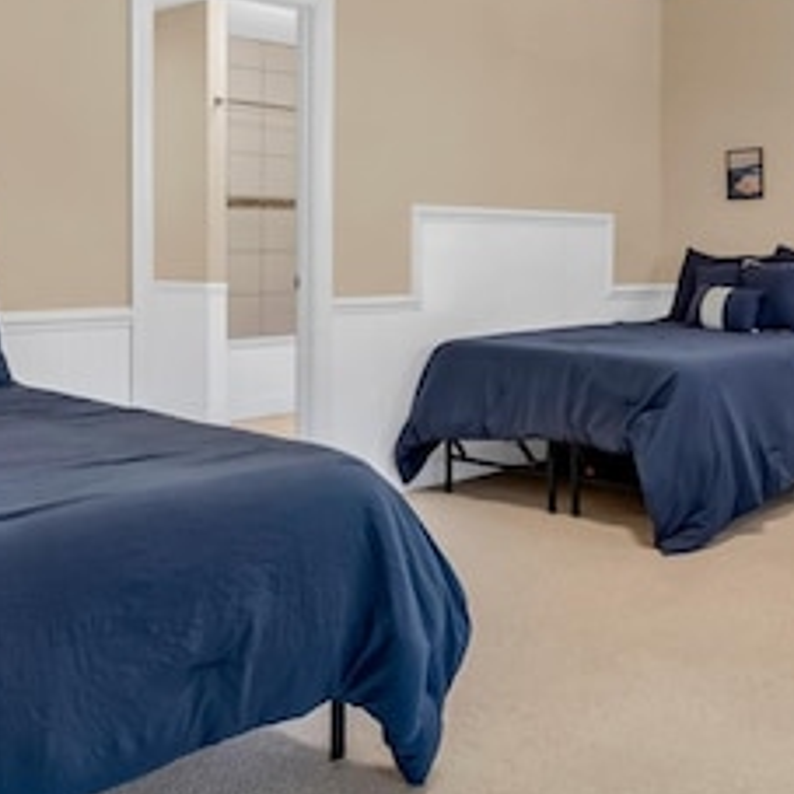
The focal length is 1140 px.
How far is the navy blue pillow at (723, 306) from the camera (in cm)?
543.8
